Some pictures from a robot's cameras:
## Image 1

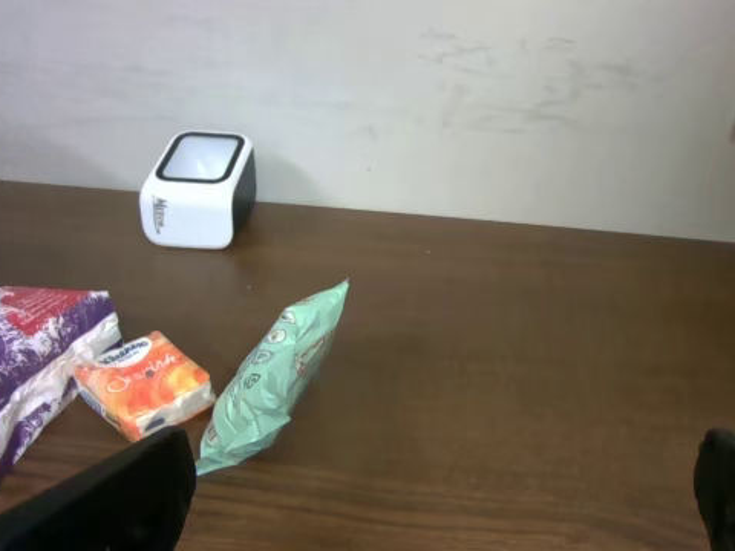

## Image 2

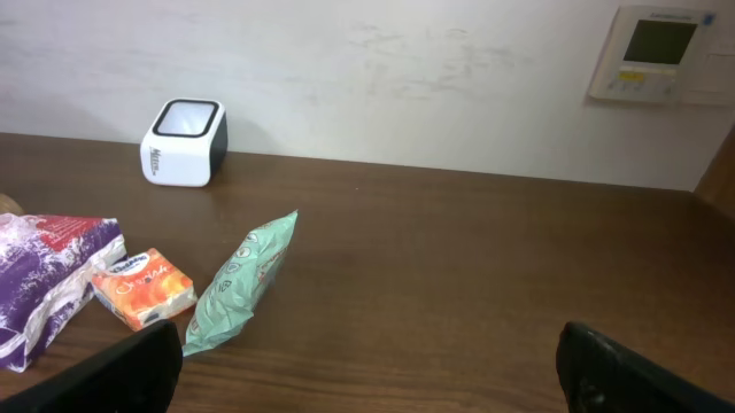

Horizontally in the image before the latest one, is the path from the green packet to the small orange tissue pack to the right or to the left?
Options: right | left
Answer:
left
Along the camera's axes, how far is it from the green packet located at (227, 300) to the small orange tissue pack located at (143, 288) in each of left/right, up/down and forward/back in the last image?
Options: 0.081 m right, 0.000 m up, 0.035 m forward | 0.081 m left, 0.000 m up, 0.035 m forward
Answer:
0.081 m left, 0.000 m up, 0.035 m forward
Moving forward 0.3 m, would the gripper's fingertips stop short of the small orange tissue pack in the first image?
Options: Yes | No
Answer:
No
